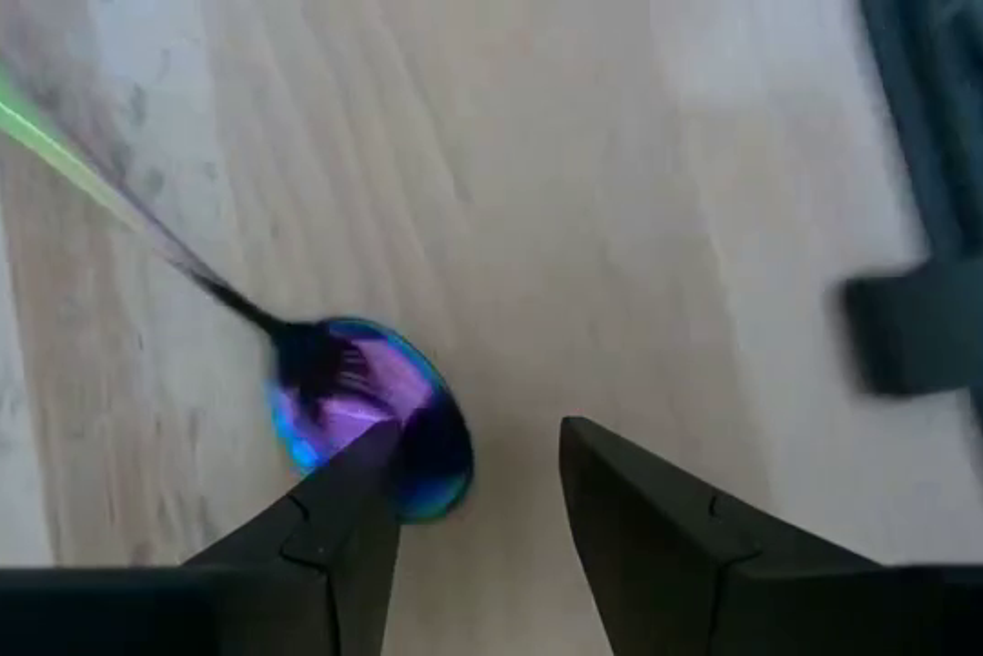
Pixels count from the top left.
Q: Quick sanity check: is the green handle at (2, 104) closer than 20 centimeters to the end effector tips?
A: Yes
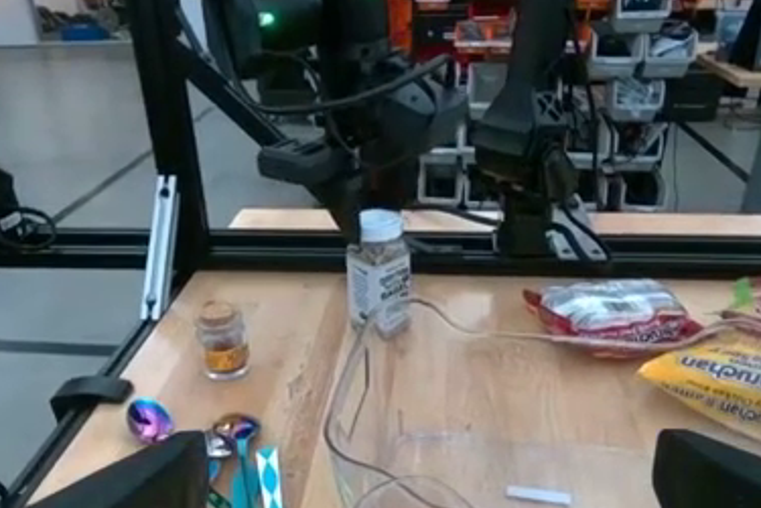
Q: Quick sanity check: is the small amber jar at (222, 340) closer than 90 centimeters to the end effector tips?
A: Yes
